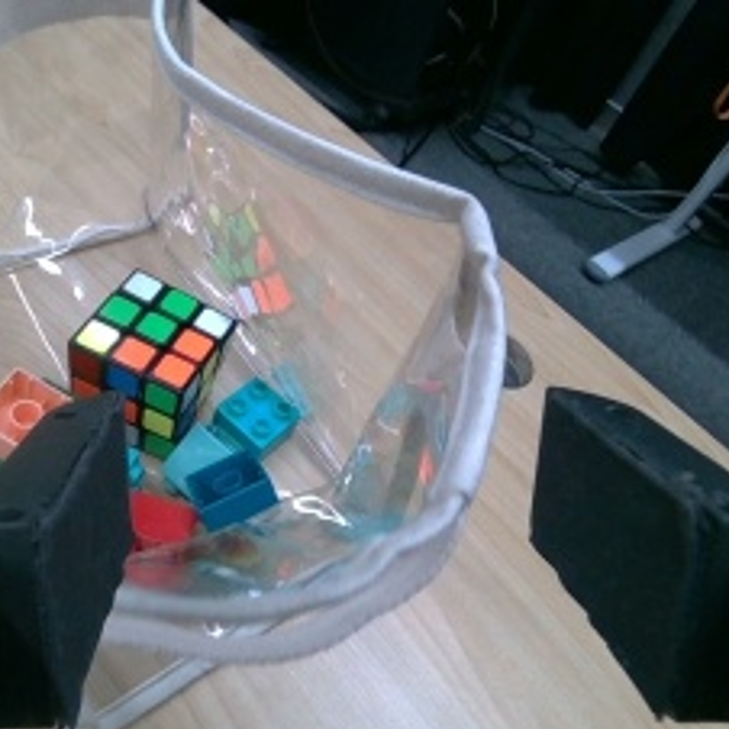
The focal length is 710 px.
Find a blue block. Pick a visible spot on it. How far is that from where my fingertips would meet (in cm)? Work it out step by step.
Where the fingertips would meet: at (328, 428), depth ≈ 11.2 cm
Blue block: at (230, 488), depth ≈ 29.6 cm
Ahead = object depth - fingertip depth = 29.6 - 11.2 = 18.4 cm
Right of the fingertips ≈ -2.7 cm
Down from the fingertips ≈ 3.6 cm
Straight-line distance = sqrt(ahead^2 + right^2 + down^2) = sqrt(18.4^2 + (-2.7)^2 + 3.6^2) = 18.9 cm
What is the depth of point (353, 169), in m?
0.181
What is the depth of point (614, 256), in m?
1.741
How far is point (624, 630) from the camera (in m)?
0.080
